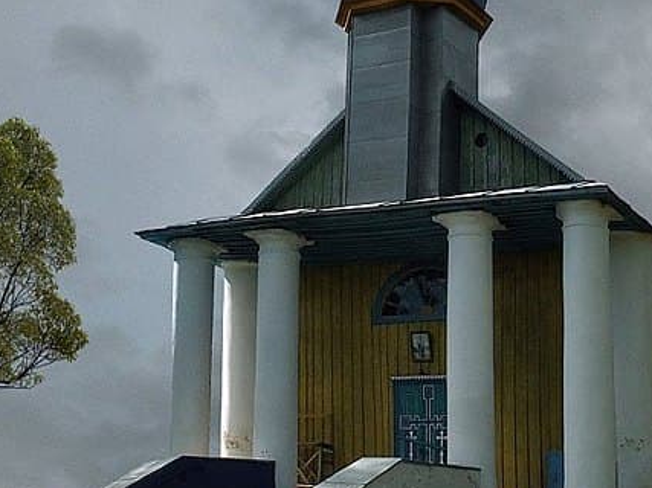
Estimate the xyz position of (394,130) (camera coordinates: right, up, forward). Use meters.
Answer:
(0.97, 1.60, 19.01)

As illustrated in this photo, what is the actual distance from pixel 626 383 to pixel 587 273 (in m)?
2.15

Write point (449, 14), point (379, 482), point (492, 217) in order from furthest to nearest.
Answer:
point (449, 14) > point (492, 217) > point (379, 482)

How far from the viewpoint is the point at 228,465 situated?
668 inches

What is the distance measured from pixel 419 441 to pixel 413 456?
23cm

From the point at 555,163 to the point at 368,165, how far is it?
8.79 feet

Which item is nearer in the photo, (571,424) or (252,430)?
(571,424)

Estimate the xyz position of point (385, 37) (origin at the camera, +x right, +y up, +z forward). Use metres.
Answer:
(0.86, 2.99, 19.57)

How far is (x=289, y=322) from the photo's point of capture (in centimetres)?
1799

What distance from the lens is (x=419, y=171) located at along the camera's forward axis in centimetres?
1889

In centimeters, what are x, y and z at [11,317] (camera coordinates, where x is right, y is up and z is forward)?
(-574, -136, 2514)

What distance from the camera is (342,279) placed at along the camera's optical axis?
791 inches

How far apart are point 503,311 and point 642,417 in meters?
2.62

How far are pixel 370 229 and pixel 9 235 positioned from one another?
31.7 feet

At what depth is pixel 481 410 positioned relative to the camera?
640 inches

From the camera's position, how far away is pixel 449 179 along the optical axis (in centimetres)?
1893

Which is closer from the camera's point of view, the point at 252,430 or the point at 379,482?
the point at 379,482

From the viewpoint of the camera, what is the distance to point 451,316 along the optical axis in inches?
651

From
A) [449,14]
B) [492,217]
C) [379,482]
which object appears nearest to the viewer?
[379,482]

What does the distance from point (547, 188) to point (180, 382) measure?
606 centimetres

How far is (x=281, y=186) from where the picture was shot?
20053 millimetres

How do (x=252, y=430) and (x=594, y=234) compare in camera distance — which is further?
(x=252, y=430)

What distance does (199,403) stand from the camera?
1889cm
